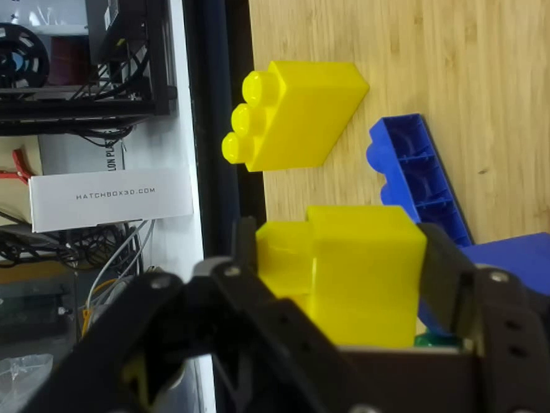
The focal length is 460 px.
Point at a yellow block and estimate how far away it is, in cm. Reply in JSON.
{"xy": [303, 94], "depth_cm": 35.2}
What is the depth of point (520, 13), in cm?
25.5
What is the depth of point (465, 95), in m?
0.293
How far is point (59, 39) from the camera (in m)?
1.023
